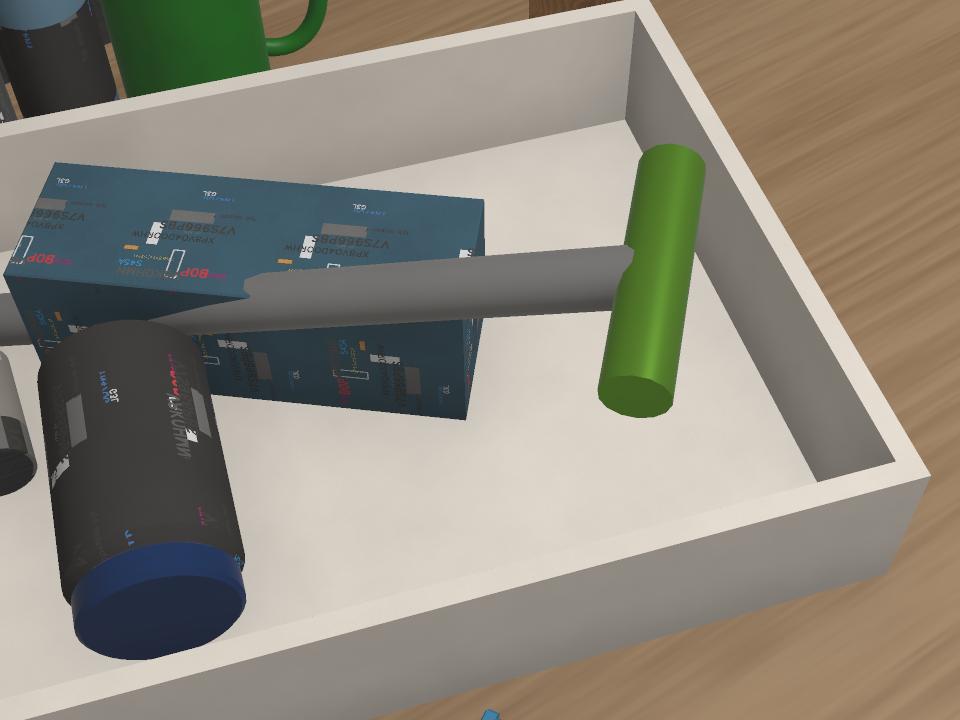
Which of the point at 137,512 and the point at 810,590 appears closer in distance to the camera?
the point at 137,512

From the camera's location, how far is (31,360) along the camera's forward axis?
63.9 centimetres

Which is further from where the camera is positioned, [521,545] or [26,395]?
[26,395]

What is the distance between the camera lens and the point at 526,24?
0.674m

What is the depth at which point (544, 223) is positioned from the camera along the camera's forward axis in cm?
69.0

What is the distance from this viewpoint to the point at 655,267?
496 millimetres

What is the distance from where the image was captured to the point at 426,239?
1.915ft

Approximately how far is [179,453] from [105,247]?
0.358ft

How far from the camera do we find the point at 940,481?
1.955 ft

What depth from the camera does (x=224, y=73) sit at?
0.699 meters

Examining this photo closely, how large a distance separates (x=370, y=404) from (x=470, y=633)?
14.7 cm

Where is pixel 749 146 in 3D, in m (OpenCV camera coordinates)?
(0.144, -0.114, 0.727)

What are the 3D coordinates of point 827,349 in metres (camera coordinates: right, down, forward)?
(0.140, -0.004, 0.550)

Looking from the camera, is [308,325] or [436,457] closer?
[308,325]

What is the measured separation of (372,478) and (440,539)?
43 millimetres

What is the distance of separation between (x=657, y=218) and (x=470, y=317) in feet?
0.273

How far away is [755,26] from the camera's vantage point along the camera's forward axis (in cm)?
78.8
